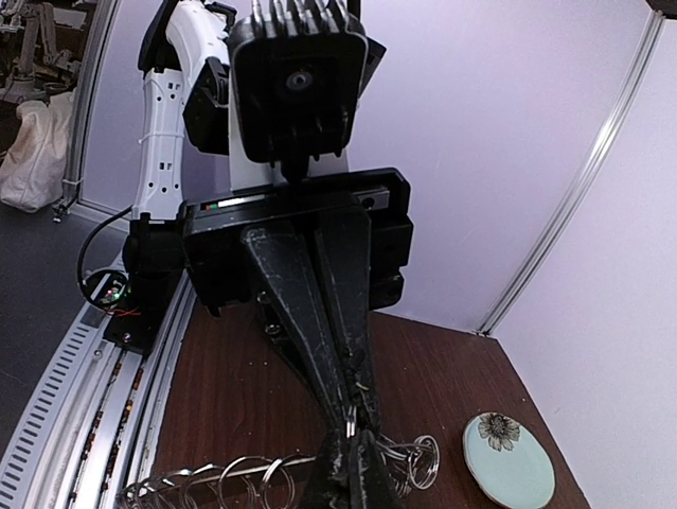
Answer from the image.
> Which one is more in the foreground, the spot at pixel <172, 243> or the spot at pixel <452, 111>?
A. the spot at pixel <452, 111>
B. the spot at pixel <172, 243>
B.
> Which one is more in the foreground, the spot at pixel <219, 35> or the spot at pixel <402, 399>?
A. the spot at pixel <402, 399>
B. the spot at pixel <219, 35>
B.
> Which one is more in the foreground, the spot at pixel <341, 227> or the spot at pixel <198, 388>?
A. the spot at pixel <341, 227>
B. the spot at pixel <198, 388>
A.
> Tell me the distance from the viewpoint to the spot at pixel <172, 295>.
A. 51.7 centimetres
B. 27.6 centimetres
A.
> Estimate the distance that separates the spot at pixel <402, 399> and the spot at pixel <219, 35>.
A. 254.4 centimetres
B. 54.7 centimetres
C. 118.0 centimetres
B.
